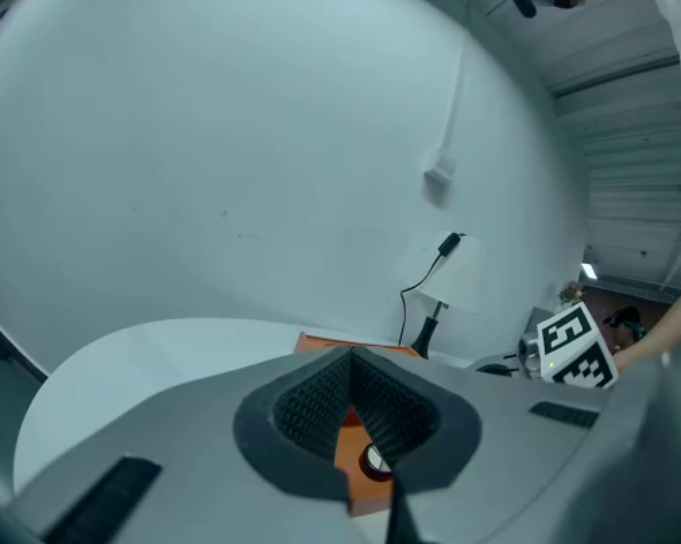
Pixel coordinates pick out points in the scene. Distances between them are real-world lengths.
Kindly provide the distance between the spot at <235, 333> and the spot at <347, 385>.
Roughly 37.2 cm
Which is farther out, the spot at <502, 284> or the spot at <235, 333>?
The spot at <502, 284>
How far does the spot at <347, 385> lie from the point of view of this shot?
Roughly 10.1 cm
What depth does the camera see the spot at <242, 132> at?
Roughly 40.1 cm
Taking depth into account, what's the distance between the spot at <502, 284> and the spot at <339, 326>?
Roughly 75.5 cm
